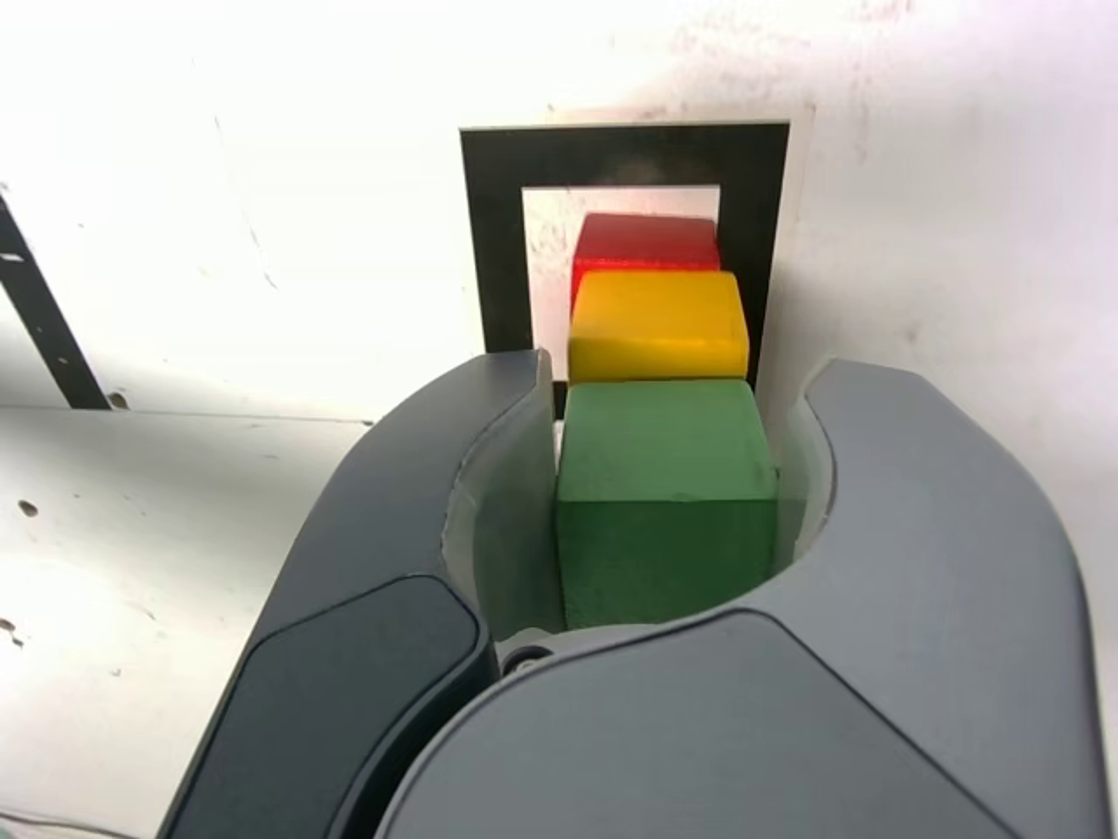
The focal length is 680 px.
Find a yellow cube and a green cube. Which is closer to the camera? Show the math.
Yellow cube: pixel (641, 324), depth ≈ 15.7 cm
Green cube: pixel (666, 506), depth ≈ 11.9 cm
Depths: 11.9 < 15.7
Closer to the camera: green cube
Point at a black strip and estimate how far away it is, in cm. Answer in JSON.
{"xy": [28, 292], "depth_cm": 26.3}
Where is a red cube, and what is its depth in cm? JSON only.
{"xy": [626, 243], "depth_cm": 19.3}
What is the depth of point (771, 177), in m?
0.20
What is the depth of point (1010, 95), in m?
0.18
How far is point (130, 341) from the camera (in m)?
0.27
